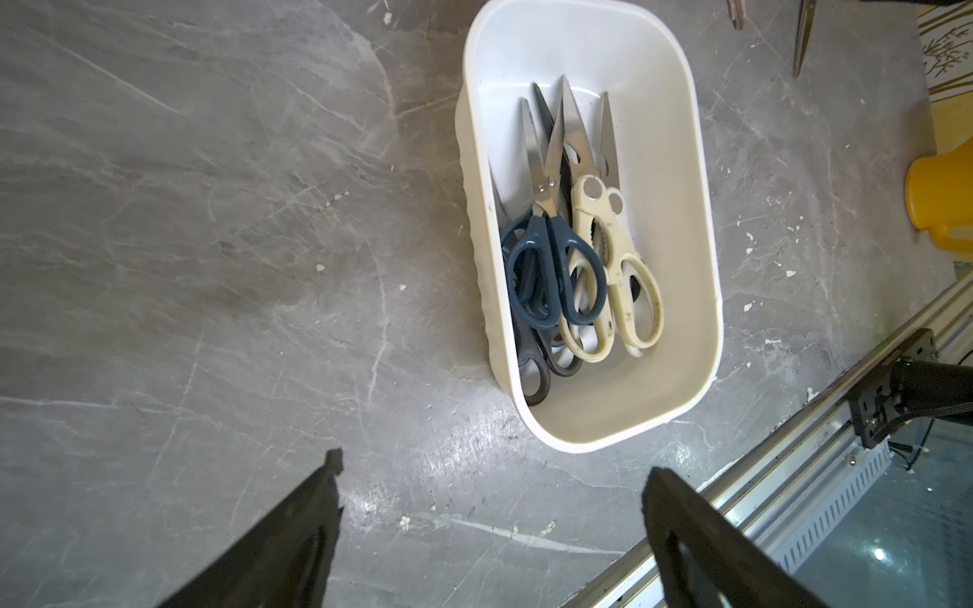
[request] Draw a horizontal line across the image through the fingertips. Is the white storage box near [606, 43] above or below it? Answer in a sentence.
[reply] The white storage box near [606, 43] appears above the fingertips in the image.
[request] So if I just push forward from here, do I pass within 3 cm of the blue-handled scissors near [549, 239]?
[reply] no
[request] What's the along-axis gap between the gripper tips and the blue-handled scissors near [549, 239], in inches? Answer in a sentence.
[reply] Looking down the gripper's axis, the fingertips are behind the blue-handled scissors near [549, 239] by 6.1 in.
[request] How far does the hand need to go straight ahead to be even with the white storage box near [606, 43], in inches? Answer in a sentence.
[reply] Looking down the gripper's axis, the fingertips are behind the white storage box near [606, 43] by 8.5 in.
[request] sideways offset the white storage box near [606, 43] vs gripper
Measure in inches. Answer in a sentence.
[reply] Seen from the wrist camera, the white storage box near [606, 43] is offset from the fingertips by 3.1 in right.
